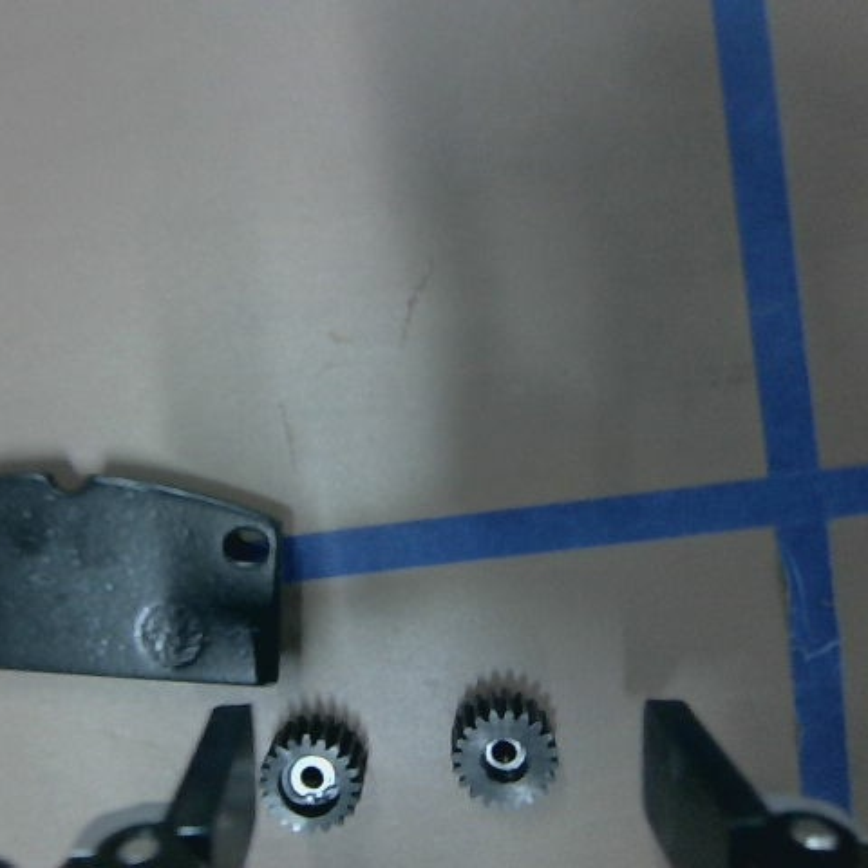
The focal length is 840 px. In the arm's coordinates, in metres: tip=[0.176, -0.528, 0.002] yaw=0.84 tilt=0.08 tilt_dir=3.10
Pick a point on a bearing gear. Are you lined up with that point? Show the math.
Bearing gear: at (503, 736)
Spot straight below the gripper: (444, 699)
Gap right in the picture: about 0.012 m
Gap up in the picture: about -0.006 m
Picture right, in the arm's axes = (cos(yaw), sin(yaw)) = (cos(0.84), sin(0.84)) = (0.667, 0.745)
Picture up, in the arm's axes = (-sin(yaw), cos(yaw)) = (-0.745, 0.667)
Move = gap right * picture right + gap up * picture up = 0.012 * (0.667, 0.745) + (-0.006) * (-0.745, 0.667) = (0.012, 0.005) m
New position = tip + move = (0.176, -0.528) + (0.012, 0.005) = (0.188, -0.523) m
Length of the move = sqrt(0.012^2 + 0.005^2) = 0.013 m
Lined up (within 0.02 m)? 0.013 < 0.02, so yes
